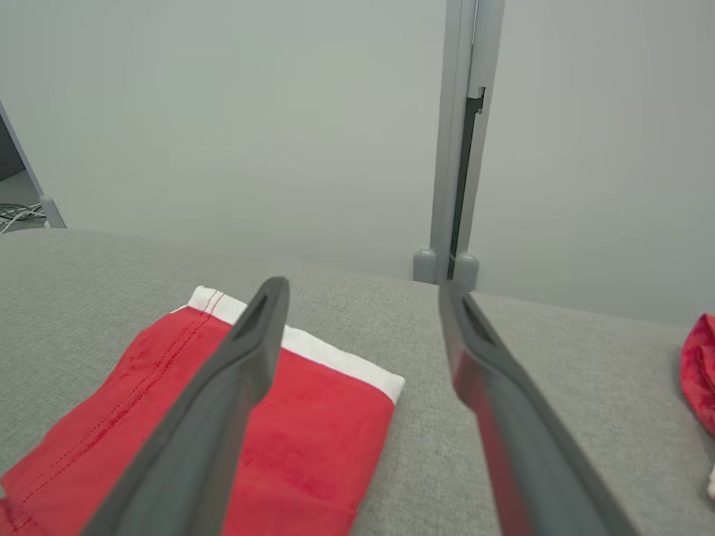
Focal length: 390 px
Question: Which is nearer to us in this shot, the garment seen at <329, 438> or the spot at <164, 97>?
Answer: The garment seen at <329, 438>.

Question: camera to the spot at <75, 28> longer than camera to the spot at <292, 506>?
Answer: Yes.

Question: Work out which of the spot at <270, 207> and the spot at <551, 218> is closer to the camera.
Answer: The spot at <551, 218>.

Question: Looking at this photo, what's the depth of the spot at <631, 168>, in centimetres?
Answer: 47.6 centimetres.

Question: How far away from the viewer does the spot at <19, 175> sit, in centimetres?
Answer: 170.8 centimetres.

Question: If I drew a straight line from the garment seen at <329, 438> to the spot at <75, 28>, how long would it be, in centimetres?
Answer: 82.6 centimetres.

